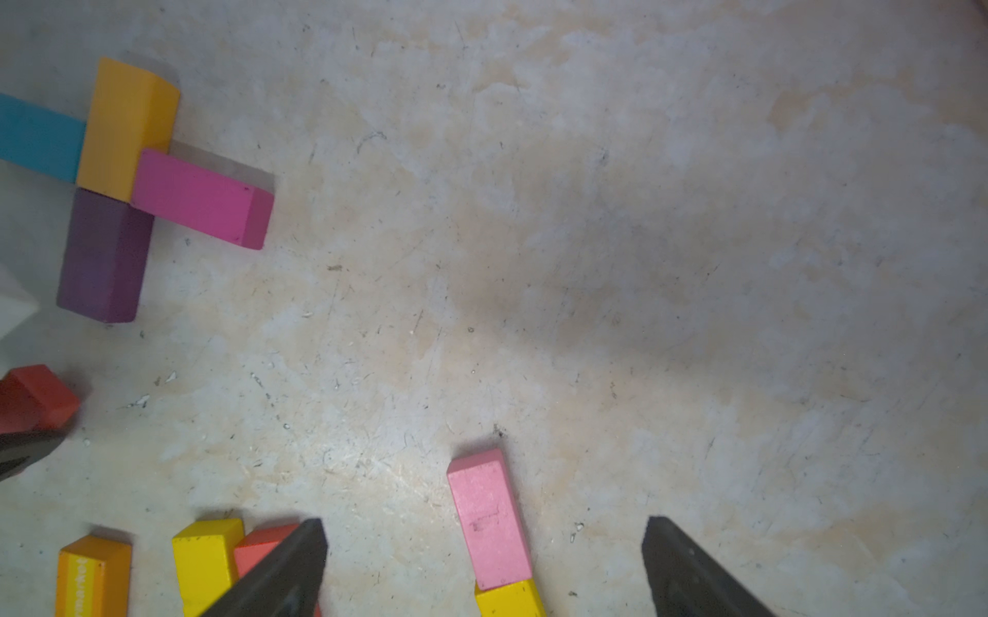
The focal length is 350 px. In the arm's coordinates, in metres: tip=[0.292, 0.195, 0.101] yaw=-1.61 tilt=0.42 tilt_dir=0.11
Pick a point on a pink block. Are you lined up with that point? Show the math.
Pink block: pixel (490, 523)
Spot straight below the gripper: (501, 417)
Gap right in the image ≈ -0.004 m
Gap up in the image ≈ -0.045 m
Image right, in the arm's axes = (cos(yaw), sin(yaw)) = (cos(-1.61), sin(-1.61)) = (-0.039, -0.999)
Image up, in the arm's axes = (-sin(yaw), cos(yaw)) = (0.999, -0.039)
Move = gap right × image right + gap up × image up = -0.004 × (-0.039, -0.999) + (-0.045) × (0.999, -0.039) = (-0.045, 0.006) m
Goal = tip + move = (0.292, 0.195) + (-0.045, 0.006) = (0.247, 0.201) m
Length of the move = √((-0.045)² + 0.006²) = 0.045 m
Lined up (within 0.02 m)? 0.045 ≥ 0.02, so no
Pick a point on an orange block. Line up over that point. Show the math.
Orange block: pixel (127, 127)
Spot straight below the gripper: (501, 417)
Gap right in the image ≈ -0.176 m
Gap up in the image ≈ 0.131 m
Image right, in the arm's axes = (cos(yaw), sin(yaw)) = (cos(-1.61), sin(-1.61)) = (-0.039, -0.999)
Image up, in the arm's axes = (-sin(yaw), cos(yaw)) = (0.999, -0.039)
Move = gap right × image right + gap up × image up = -0.176 × (-0.039, -0.999) + 0.131 × (0.999, -0.039) = (0.138, 0.171) m
Goal = tip + move = (0.292, 0.195) + (0.138, 0.171) = (0.430, 0.366) m
Length of the move = √(0.138² + 0.171²) = 0.220 m
Lined up to begin with (within 0.02 m)? 0.220 ≥ 0.02, so no
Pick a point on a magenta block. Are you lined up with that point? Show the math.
Magenta block: pixel (201, 196)
Spot straight below the gripper: (501, 417)
Gap right in the image ≈ -0.143 m
Gap up in the image ≈ 0.101 m
Image right, in the arm's axes = (cos(yaw), sin(yaw)) = (cos(-1.61), sin(-1.61)) = (-0.039, -0.999)
Image up, in the arm's axes = (-sin(yaw), cos(yaw)) = (0.999, -0.039)
Move = gap right × image right + gap up × image up = -0.143 × (-0.039, -0.999) + 0.101 × (0.999, -0.039) = (0.106, 0.139) m
Goal = tip + move = (0.292, 0.195) + (0.106, 0.139) = (0.398, 0.334) m
Length of the move = √(0.106² + 0.139²) = 0.175 m
Lined up (within 0.02 m)? 0.175 ≥ 0.02, so no
